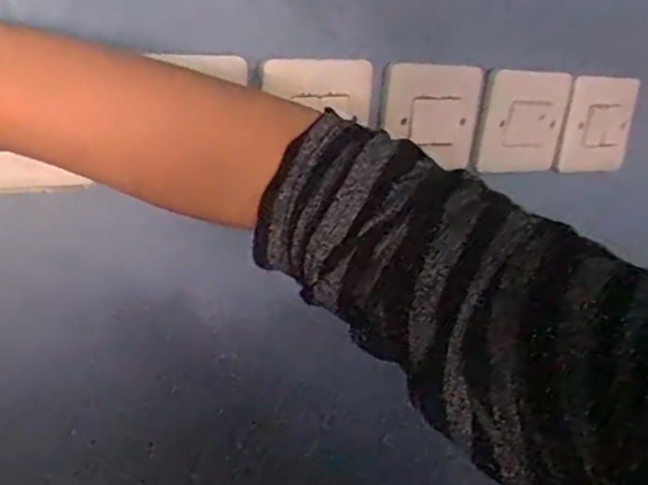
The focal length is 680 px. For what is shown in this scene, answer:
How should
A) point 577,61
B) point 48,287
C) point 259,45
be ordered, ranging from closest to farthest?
point 48,287 < point 259,45 < point 577,61

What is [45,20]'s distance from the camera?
1.214 ft

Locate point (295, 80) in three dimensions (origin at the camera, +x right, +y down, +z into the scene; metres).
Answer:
(-0.018, -0.104, 0.434)

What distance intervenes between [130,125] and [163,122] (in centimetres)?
1.5

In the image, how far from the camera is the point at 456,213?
29.6cm

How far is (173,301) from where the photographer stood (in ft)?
1.430

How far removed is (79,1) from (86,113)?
11.3cm

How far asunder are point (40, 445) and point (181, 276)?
14.4 cm

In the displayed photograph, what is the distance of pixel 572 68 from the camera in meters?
0.582

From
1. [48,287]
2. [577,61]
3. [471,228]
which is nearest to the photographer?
[471,228]

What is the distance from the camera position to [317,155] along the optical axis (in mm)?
314

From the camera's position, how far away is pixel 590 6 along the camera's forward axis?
488 mm

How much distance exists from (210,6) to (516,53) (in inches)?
9.91

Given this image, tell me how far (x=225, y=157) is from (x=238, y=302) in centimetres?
14.8

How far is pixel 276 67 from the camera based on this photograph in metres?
0.425

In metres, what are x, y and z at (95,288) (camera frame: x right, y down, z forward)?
(-0.143, 0.029, 0.425)

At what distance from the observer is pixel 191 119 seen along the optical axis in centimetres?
30.3

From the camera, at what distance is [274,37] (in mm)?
501

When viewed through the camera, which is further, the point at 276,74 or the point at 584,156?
the point at 584,156

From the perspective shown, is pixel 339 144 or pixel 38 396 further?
pixel 38 396

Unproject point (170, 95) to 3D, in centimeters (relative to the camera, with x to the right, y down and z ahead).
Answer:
(-6.8, -6.5, 30.1)

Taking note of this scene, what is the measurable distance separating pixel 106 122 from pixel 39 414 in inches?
9.04

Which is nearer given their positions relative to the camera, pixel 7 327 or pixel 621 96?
pixel 7 327
